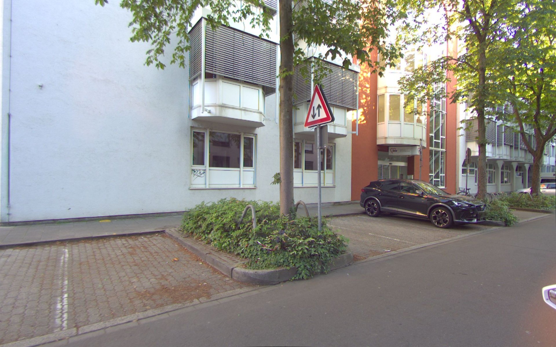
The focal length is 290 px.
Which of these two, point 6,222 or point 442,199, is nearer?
point 6,222

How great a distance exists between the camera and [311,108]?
5345 mm

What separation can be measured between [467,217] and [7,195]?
13054 millimetres

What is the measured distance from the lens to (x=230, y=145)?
14.4 metres

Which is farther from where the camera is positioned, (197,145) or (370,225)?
(197,145)

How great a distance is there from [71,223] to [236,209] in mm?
4953

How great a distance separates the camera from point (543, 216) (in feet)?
40.2

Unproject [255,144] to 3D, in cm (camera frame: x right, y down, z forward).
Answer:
(-100, -124, 1172)

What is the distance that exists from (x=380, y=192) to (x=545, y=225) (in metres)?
5.34

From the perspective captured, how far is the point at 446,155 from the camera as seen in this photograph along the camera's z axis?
22.7m

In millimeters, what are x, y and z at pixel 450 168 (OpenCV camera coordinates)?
(13828, -557, 23121)

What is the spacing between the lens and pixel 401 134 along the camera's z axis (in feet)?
54.5

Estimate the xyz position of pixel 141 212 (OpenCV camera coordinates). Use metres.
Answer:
(-4.44, 1.14, 9.12)

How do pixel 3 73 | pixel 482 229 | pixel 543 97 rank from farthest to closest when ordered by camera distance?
pixel 543 97 → pixel 482 229 → pixel 3 73

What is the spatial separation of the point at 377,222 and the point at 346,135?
6.48 m

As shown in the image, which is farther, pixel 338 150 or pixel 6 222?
pixel 338 150

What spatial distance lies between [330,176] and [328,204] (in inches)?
64.4

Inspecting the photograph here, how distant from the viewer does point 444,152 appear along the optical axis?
22.5 meters

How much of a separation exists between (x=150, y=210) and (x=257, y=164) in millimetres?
4381

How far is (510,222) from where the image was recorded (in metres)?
10.4

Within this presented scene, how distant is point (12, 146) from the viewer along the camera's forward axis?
24.0 ft

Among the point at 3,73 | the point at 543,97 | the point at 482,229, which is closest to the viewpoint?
the point at 3,73

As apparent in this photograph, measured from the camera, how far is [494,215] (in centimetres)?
1025
